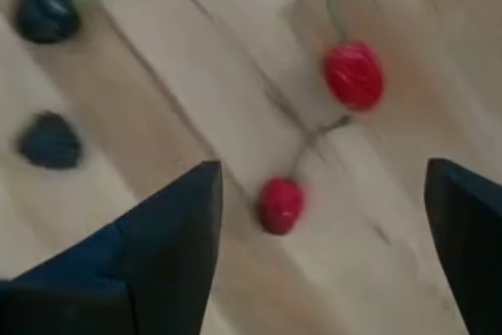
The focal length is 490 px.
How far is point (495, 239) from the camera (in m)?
0.077
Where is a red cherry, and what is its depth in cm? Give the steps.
Location: (353, 73)
Endpoints: (339, 44), (370, 107)
Apparent size = √((370 - 339)² + (107 - 44)²) = 70 px
Physical size ≈ 2.6 cm
Depth = focal length · physical size / apparent size = 490 · 2.6 / 70 = 18.2 cm
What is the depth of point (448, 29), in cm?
17.9
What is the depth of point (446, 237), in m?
0.093
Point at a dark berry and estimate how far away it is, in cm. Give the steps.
Location: (48, 142)
Endpoints: (29, 125), (75, 165)
Apparent size = √((75 - 29)² + (165 - 125)²) = 61 px
Physical size ≈ 2.4 cm
Depth = focal length · physical size / apparent size = 490 · 2.4 / 61 = 19.3 cm
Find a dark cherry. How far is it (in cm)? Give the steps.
Location: (44, 12)
Endpoints: (14, 12), (77, 12)
Apparent size = 77 - 14 = 63 px
Physical size ≈ 2.3 cm
Depth = focal length · physical size / apparent size = 490 · 2.3 / 63 = 17.9 cm
